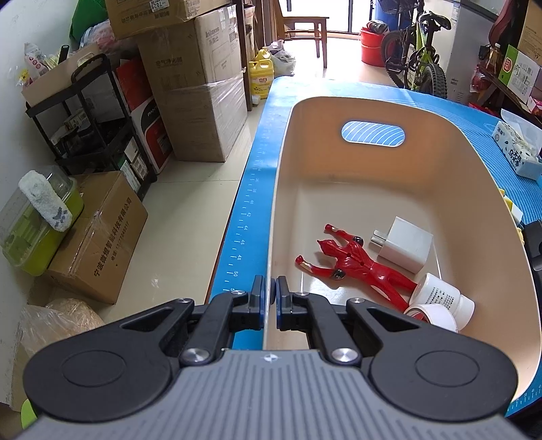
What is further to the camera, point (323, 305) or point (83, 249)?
point (83, 249)

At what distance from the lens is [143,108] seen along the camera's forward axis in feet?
2.69

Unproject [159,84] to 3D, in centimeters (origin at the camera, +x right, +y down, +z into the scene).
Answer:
(-41.1, -50.6, 76.1)

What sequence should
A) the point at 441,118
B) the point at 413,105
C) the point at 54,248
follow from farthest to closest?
the point at 54,248 → the point at 413,105 → the point at 441,118

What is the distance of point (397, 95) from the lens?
491mm

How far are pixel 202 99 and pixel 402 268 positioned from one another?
2.769ft

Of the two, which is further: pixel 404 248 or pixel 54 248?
pixel 54 248

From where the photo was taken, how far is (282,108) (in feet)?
1.49

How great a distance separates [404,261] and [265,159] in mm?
236

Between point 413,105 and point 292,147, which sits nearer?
point 292,147

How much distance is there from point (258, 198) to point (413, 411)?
0.29 m

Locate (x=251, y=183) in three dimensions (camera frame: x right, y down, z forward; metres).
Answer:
(-0.027, -0.052, 0.335)

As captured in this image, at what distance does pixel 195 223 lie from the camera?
0.87 metres

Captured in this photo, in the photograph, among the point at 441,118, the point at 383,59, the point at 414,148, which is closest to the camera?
the point at 441,118

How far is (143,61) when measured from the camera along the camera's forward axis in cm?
67.9

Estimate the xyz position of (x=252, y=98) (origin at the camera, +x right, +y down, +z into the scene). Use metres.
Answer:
(-0.108, -0.699, 1.303)

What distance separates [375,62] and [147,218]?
6.910ft

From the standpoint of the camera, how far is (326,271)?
24.6 cm

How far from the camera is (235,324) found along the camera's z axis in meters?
0.10

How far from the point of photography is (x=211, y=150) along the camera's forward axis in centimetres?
101.3

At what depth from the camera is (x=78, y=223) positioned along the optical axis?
1.995 ft

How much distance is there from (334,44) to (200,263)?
8.483 feet

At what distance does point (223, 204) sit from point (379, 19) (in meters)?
2.12
